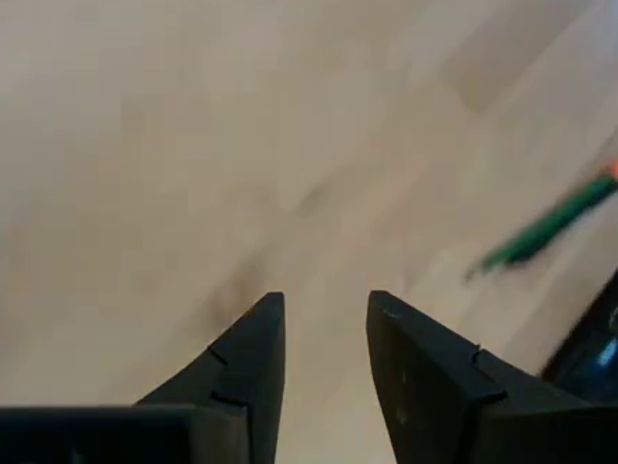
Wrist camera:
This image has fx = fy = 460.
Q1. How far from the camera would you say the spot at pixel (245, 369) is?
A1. About 6.7 cm.

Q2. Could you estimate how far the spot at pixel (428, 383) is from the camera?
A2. About 7.1 cm.

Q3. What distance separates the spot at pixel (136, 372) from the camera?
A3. About 23.3 cm.

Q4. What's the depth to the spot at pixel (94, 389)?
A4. About 22.5 cm.

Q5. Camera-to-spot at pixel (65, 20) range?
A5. About 20.9 cm.

